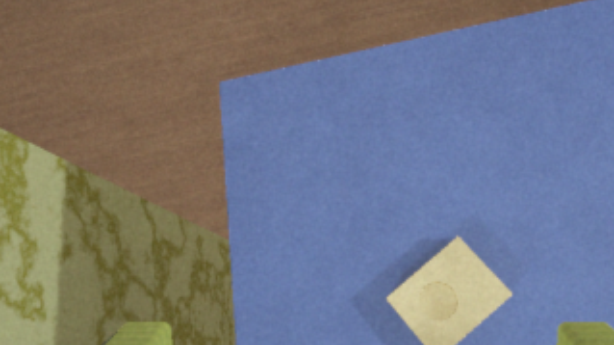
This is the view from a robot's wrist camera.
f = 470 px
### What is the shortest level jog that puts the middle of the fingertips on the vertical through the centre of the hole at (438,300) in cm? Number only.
5

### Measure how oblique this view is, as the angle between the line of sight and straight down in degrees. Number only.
23

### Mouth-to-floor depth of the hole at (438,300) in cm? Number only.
1

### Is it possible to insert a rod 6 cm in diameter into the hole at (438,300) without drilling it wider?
no

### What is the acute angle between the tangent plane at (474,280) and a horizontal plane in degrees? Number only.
0

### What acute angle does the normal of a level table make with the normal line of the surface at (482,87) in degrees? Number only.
0

